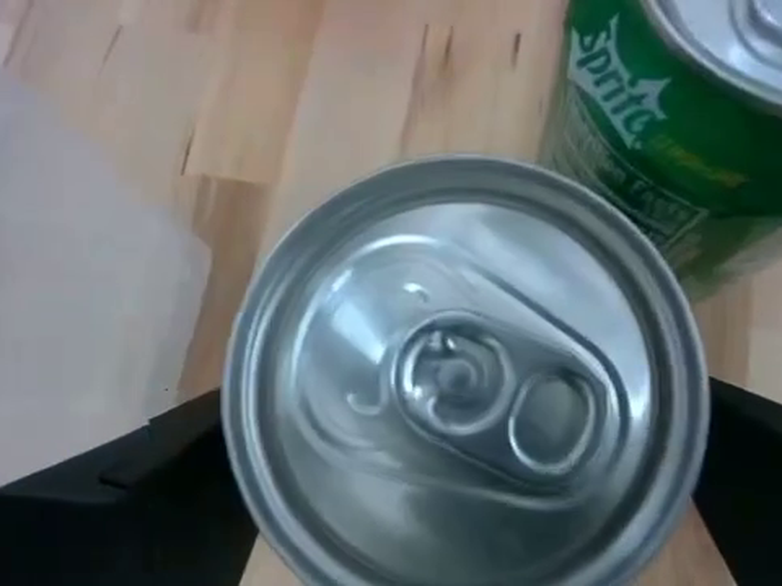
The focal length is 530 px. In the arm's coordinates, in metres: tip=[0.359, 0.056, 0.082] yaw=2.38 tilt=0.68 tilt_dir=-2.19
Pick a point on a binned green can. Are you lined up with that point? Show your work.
Binned green can: pixel (748, 121)
Where the gripper would land if lowered straight down: (482, 389)
Offset right in the picture: about 0.037 m
Offset up in the picture: about 0.027 m
Picture right, in the arm's axes = (cos(yaw), sin(yaw)) = (cos(2.38), sin(2.38)) = (-0.724, 0.690)
Picture up, in the arm's axes = (-sin(yaw), cos(yaw)) = (-0.690, -0.724)
Move = offset right * picture right + offset up * picture up = 0.037 * (-0.724, 0.690) + 0.027 * (-0.690, -0.724) = (-0.045, 0.006) m
Goal = tip + move = (0.359, 0.056) + (-0.045, 0.006) = (0.314, 0.062) m
Distance to move = sqrt((-0.045)^2 + 0.006^2) = 0.045 m
Lined up (within 0.02 m)? 0.045 >= 0.02, so no
